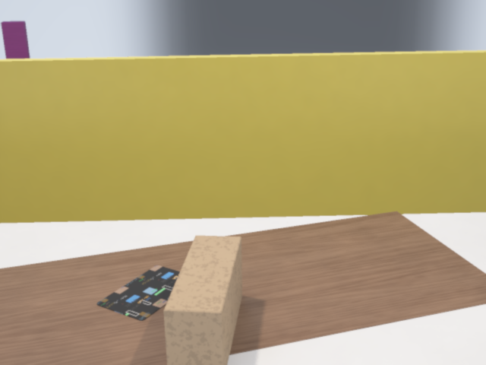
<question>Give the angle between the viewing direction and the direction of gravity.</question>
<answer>70 degrees.</answer>
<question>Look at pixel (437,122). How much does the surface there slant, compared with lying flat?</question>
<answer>90 degrees.</answer>
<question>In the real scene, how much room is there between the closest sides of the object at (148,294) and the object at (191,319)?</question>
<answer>13 millimeters.</answer>
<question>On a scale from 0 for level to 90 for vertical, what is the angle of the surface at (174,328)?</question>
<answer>90 degrees.</answer>
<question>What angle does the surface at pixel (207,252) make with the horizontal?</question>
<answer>0 degrees.</answer>
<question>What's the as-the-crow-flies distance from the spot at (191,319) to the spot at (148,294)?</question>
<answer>143 millimeters.</answer>
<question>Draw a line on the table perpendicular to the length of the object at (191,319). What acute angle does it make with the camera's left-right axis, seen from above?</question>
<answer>7 degrees.</answer>
